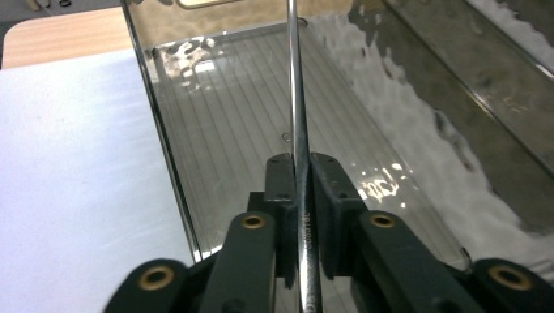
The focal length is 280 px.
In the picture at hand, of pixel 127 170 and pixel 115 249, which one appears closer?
pixel 115 249

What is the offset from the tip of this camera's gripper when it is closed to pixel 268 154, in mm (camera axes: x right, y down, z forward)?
(-16, -9, 89)

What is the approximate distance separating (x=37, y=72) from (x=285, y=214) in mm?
257

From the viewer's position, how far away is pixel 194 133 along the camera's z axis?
0.21 meters

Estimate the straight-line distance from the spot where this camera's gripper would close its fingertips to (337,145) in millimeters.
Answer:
104

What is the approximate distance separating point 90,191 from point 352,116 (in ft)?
0.63

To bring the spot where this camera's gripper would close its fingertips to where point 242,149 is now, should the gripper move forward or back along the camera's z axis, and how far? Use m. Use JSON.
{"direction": "forward", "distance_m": 0.090}

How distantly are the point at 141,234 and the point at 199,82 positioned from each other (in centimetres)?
12.5

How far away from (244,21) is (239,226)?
0.24 meters

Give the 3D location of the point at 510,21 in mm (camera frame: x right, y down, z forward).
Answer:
(247, -143, 298)

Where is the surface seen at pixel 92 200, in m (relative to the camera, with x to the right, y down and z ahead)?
(-0.116, 0.027, 0.177)

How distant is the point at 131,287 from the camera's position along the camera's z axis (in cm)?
5.4

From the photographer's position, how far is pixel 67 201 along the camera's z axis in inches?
6.91

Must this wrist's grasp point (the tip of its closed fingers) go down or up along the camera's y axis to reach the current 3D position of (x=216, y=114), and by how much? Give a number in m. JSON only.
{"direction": "up", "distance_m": 0.040}

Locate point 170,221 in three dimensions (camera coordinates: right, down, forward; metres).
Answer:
(-0.066, 0.040, 0.175)

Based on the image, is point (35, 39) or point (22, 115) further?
point (35, 39)

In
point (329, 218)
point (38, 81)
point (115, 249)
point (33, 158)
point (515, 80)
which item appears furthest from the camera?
point (515, 80)

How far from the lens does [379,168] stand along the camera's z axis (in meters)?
0.20

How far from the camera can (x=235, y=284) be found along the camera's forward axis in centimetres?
5.2

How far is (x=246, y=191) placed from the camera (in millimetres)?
187

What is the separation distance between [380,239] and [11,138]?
246mm

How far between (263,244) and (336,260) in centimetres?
2.5

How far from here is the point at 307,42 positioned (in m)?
0.27

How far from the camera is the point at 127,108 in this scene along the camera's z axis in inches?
8.41

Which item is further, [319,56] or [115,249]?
[319,56]

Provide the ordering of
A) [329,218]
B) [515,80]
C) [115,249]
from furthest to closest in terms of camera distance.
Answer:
1. [515,80]
2. [115,249]
3. [329,218]

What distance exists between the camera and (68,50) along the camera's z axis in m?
0.26
